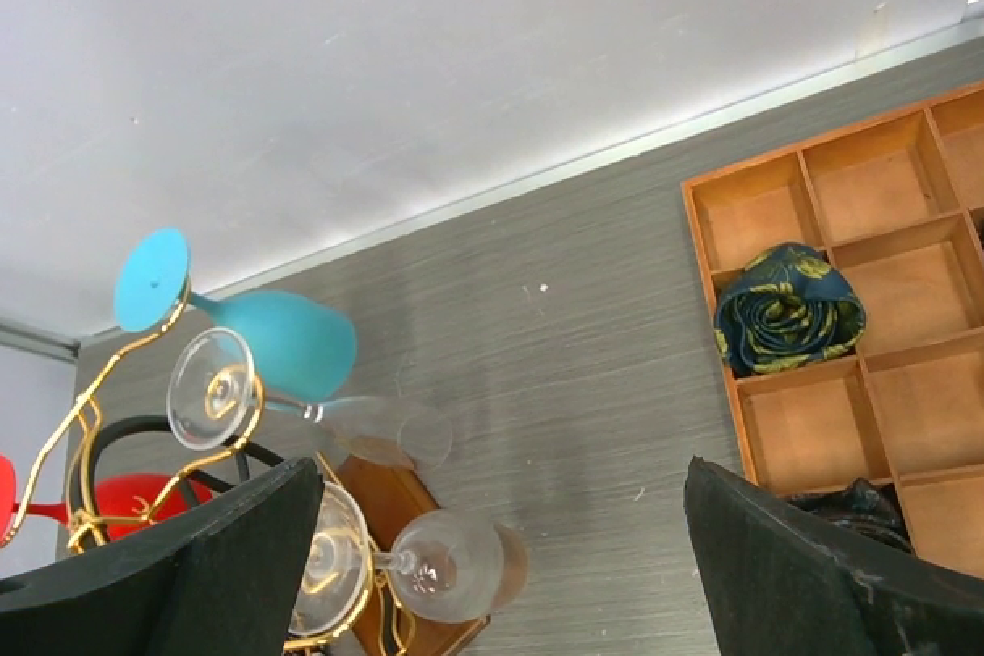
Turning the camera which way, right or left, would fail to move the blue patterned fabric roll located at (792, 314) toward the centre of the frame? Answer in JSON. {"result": "left"}
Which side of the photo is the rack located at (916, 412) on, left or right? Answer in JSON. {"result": "right"}
